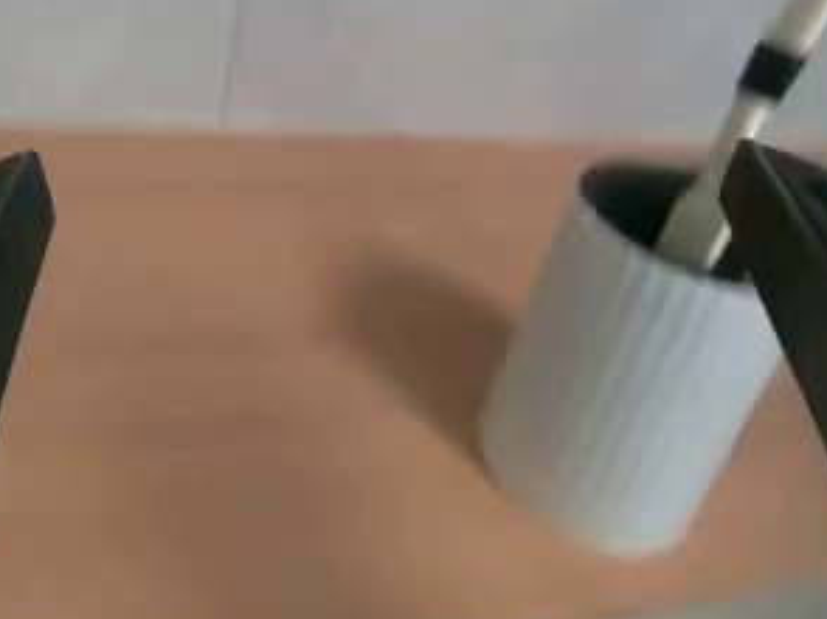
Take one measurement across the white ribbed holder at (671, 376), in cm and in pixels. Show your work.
Real size ≈ 12.4 cm
Endpoints: (527, 311), (750, 412)
Apparent size = √((750 − 527)² + (412 − 311)²) = 245 px
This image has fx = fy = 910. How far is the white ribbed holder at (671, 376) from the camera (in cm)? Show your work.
Depth = focal length × real size ÷ apparent size = 910 × 12.4 ÷ 245 = 46.1 cm
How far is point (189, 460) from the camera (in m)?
0.515
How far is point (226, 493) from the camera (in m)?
0.501
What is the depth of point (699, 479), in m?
0.493
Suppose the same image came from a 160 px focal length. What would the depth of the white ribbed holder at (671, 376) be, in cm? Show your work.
Depth = focal length × real size ÷ apparent size = 160 × 12.4 ÷ 245 = 8.1 cm
